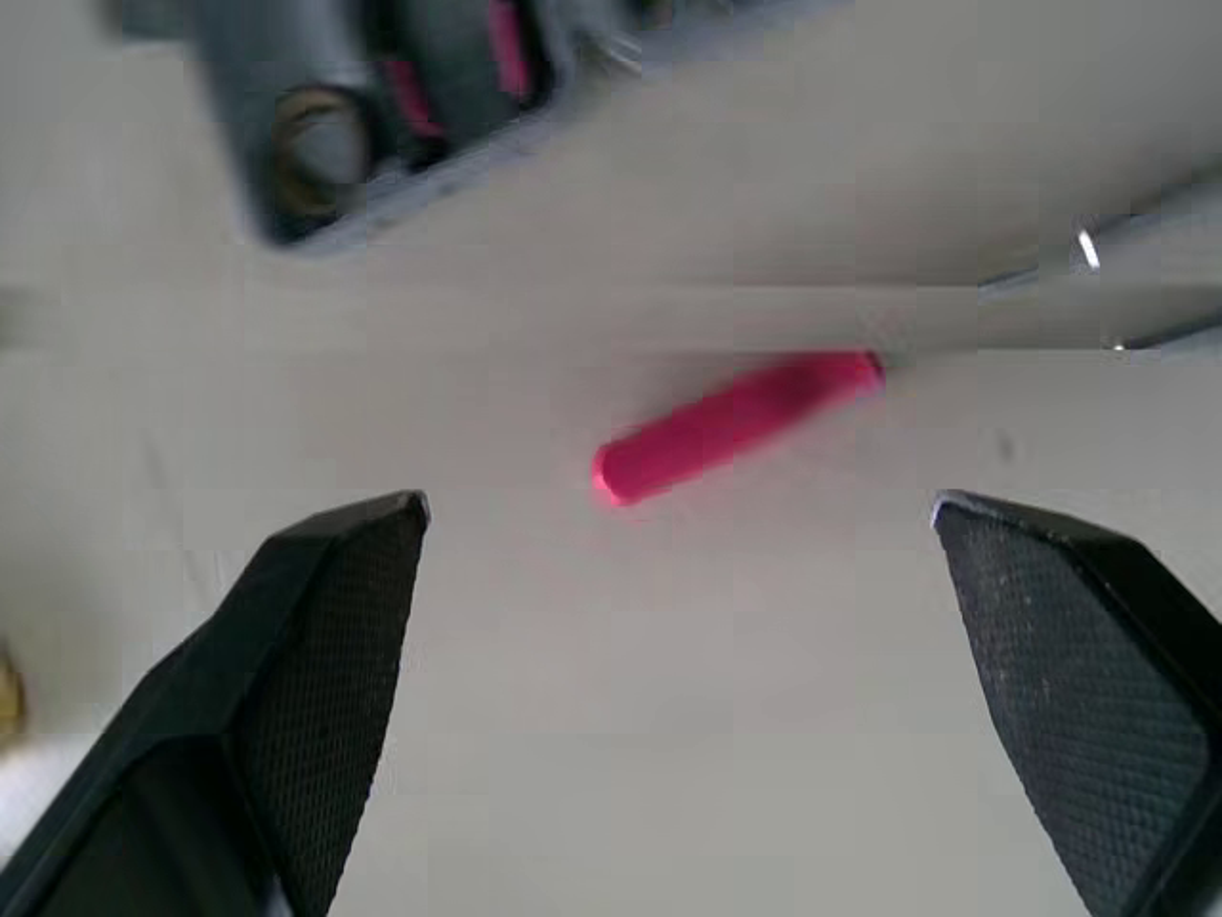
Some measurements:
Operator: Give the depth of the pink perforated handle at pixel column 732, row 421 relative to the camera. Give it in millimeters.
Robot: roughly 221 millimeters
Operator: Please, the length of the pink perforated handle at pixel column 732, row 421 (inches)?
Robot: roughly 3.6 inches
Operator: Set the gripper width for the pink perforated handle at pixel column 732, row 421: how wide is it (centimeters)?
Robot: roughly 2.0 centimeters
